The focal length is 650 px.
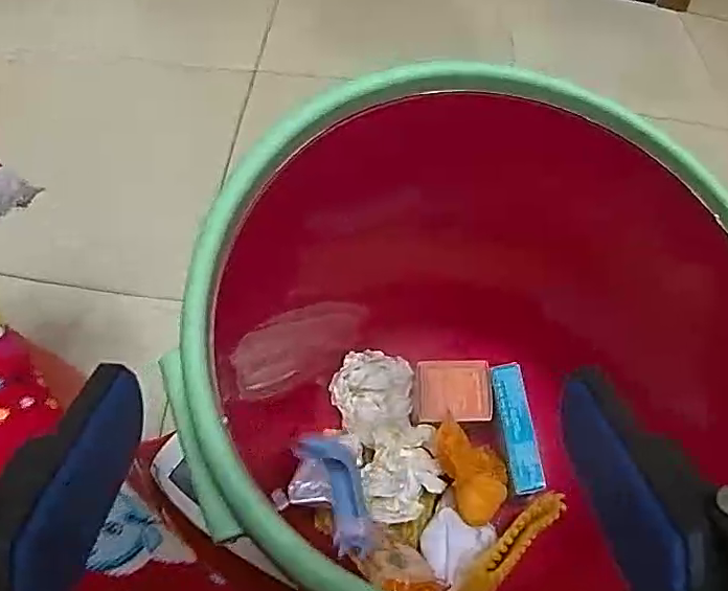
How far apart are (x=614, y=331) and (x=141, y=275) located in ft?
2.229

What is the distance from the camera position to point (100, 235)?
889mm

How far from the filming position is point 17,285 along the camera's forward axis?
827mm

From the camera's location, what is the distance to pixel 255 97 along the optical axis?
3.533 feet

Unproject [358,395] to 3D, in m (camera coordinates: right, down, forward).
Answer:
(-0.004, 0.066, 0.421)

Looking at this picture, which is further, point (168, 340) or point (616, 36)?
point (616, 36)

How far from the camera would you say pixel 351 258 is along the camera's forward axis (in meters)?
0.357

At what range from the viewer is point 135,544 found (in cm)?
14.5

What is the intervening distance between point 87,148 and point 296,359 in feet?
2.553

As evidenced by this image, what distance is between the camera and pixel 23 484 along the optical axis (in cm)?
7.9

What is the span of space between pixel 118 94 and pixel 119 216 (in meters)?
0.294

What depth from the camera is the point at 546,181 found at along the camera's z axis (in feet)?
1.047

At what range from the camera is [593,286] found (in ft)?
1.157

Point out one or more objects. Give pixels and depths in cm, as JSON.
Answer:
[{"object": "crumpled wrappers", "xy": [417, 474], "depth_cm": 39.0}]

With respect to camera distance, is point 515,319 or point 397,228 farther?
point 515,319

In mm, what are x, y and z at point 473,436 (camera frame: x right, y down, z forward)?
(73, 97, 426)

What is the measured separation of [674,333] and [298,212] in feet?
0.643

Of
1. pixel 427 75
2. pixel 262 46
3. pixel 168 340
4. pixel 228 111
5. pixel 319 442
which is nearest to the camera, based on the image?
pixel 427 75
